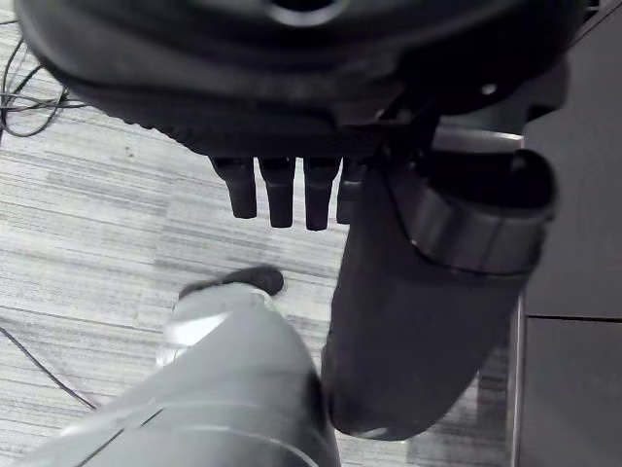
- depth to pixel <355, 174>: 10 centimeters
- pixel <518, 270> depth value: 6 centimeters
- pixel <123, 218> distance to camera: 61 centimeters
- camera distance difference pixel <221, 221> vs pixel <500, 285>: 58 centimeters
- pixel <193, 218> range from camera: 63 centimeters
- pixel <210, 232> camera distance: 63 centimeters
